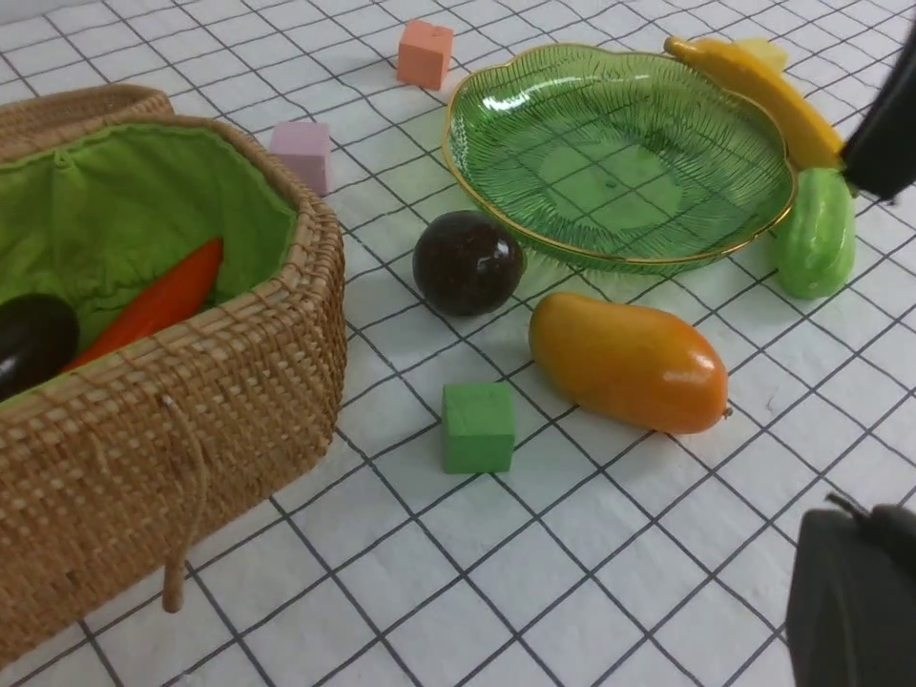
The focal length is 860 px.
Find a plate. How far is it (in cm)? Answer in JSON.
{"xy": [622, 160], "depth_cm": 67.8}
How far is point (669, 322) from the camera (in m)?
0.48
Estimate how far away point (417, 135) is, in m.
0.66
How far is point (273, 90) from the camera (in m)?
0.69
